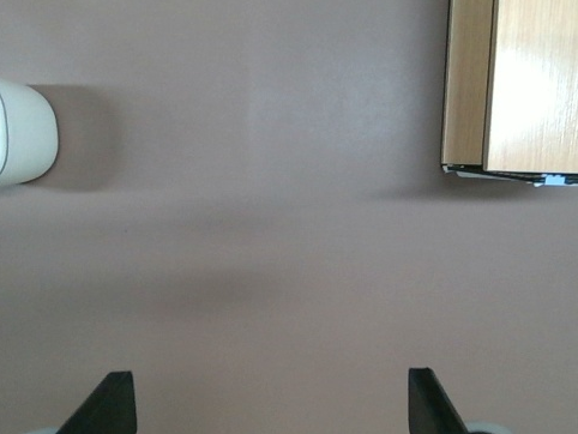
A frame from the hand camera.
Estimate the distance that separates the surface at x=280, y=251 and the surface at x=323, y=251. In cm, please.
The actual distance between the surface at x=280, y=251 and the surface at x=323, y=251 is close to 5.8 centimeters.

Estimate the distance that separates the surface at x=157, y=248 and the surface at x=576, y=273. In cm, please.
The actual distance between the surface at x=157, y=248 and the surface at x=576, y=273 is close to 57.2 centimeters.

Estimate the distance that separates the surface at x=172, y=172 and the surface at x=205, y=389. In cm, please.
The actual distance between the surface at x=172, y=172 and the surface at x=205, y=389 is close to 30.6 centimeters.

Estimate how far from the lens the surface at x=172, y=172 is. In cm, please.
The surface at x=172, y=172 sits 61.6 centimeters from the camera.

